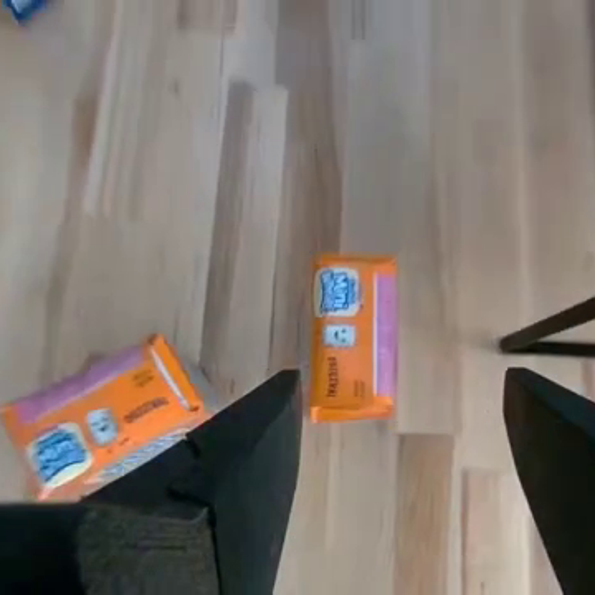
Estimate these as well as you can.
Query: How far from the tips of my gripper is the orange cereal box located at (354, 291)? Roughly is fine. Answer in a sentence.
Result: The orange cereal box located at (354, 291) is located 0.14 m from the end effector's fingertips.
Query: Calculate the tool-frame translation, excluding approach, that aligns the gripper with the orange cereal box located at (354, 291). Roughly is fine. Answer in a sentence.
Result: The alignment correction needed for the orange cereal box located at (354, 291) in gripper coordinates is 0.01 m left and 0.03 m down.
